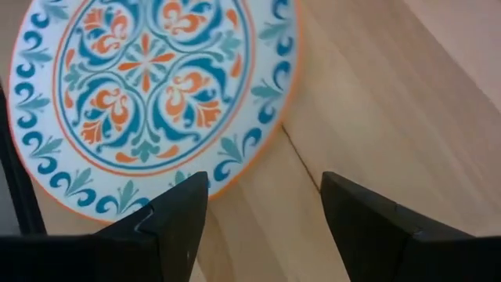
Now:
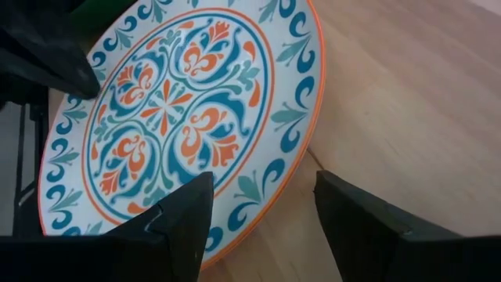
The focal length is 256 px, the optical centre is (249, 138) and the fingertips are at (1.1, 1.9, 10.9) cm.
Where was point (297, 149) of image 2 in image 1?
[273, 123]
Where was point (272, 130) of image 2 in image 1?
[251, 102]
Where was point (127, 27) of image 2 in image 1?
out of view
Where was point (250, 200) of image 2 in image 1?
[233, 159]
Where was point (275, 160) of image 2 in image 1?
[254, 128]
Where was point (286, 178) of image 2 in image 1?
[263, 145]
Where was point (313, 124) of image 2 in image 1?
[287, 104]
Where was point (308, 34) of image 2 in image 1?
[288, 21]
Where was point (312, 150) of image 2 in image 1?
[285, 126]
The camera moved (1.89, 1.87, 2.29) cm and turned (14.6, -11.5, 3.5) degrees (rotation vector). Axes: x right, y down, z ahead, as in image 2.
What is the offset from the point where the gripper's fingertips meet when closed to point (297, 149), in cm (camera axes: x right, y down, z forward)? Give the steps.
In image 1: (273, 123)
Lens distortion: small
Without the rotation = (273, 123) rotated by (-14.6, 11.5, -3.5) degrees = (329, 187)
Parallax in y = 187 - 149 = 38 px
Pixels from centre = 187 - 138 = 49 px
Depth = (focal length * move down - pixels from centre * move ahead) / parallax = (256 * 1.87 - 49 * 2.29) / 38 = (478.72 - 112.21) / 38 = 366.51 / 38 = 9.6 cm
Right of the camera = (x - centre x) * depth / focal length = (297 - 249) * 9.6 / 256 = 1.8 cm
Down from the camera = (y - centre y) * depth / focal length = (149 - 138) * 9.6 / 256 = 0.4 cm
Offset = (right, down, depth) - fingertips = (1.8, 0.4, 9.6) - (1.1, 1.9, 10.9) = (0.7, -1.5, -1.3) cm
Between the fingers? maybe
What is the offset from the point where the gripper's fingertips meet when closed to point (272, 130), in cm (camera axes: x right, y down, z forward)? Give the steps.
In image 1: (251, 102)
Lens distortion: small
Without the rotation = (251, 102) rotated by (-14.6, 11.5, -3.5) degrees = (303, 166)
Parallax in y = 166 - 130 = 36 px
Pixels from centre = 166 - 138 = 28 px
Depth = (focal length * move down - pixels from centre * move ahead) / parallax = (256 * 1.87 - 28 * 2.29) / 36 = (478.72 - 64.12) / 36 = 414.6 / 36 = 11.5 cm
Right of the camera = (x - centre x) * depth / focal length = (272 - 249) * 11.5 / 256 = 1.0 cm
Down from the camera = (y - centre y) * depth / focal length = (130 - 138) * 11.5 / 256 = -0.4 cm
Offset = (right, down, depth) - fingertips = (1.0, -0.4, 11.5) - (1.1, 1.9, 10.9) = (-0.1, -2.3, 0.6) cm
Between the fingers? no
